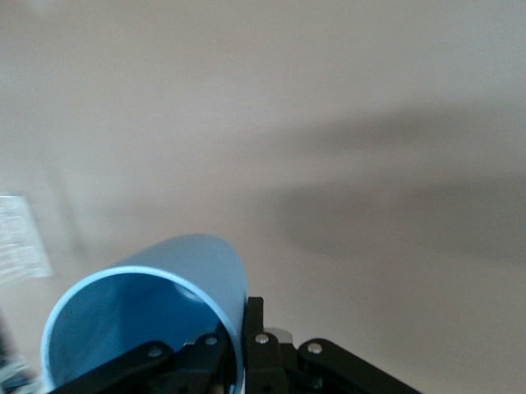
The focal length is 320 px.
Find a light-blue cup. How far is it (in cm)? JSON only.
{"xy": [168, 293], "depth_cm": 20.1}
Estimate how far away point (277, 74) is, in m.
0.320
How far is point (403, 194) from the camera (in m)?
0.289
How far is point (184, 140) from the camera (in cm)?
42.1
